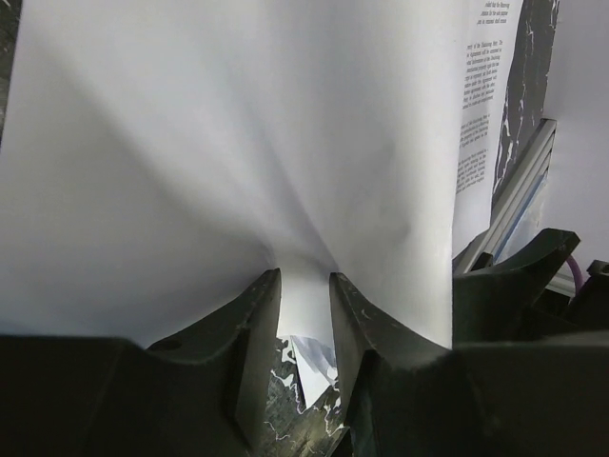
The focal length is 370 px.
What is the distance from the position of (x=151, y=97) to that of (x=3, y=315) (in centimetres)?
6.9

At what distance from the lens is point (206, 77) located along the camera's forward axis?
11.1cm

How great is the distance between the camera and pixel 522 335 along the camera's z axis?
0.703ft

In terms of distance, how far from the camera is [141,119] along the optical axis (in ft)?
0.335

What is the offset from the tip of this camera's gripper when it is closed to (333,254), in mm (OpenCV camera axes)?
(15, -9, 23)

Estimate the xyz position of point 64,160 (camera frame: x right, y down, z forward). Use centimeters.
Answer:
(-6.1, -1.8, 9.2)

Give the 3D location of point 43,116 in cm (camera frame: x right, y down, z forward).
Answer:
(-6.1, -2.7, 8.5)

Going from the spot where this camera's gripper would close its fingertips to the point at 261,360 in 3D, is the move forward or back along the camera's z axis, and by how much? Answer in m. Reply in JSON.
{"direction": "back", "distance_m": 0.049}

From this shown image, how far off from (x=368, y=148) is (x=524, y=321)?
0.467 ft

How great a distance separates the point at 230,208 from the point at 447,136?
0.133 m

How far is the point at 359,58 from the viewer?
149 millimetres

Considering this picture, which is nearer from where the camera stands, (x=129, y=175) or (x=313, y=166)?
(x=129, y=175)

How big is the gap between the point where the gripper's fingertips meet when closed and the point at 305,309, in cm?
3.1

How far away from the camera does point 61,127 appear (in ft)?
0.291

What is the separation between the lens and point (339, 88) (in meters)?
0.148

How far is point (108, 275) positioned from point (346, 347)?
0.074m

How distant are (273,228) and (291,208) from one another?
11 millimetres

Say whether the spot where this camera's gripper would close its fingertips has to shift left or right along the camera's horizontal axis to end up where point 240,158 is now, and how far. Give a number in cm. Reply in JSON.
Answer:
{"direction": "left", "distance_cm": 2.1}

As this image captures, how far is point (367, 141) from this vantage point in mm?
166

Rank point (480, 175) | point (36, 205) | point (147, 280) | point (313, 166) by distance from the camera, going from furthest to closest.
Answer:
point (480, 175) → point (313, 166) → point (147, 280) → point (36, 205)

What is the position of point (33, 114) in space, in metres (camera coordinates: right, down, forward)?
(-0.061, -0.026, 0.083)

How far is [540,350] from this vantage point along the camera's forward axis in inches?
1.32

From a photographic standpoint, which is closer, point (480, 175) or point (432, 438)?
point (432, 438)

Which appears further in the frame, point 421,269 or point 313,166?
point 421,269

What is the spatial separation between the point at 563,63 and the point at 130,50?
1.529 feet

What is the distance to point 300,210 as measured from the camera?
153mm

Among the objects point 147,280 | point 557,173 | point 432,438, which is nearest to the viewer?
point 432,438
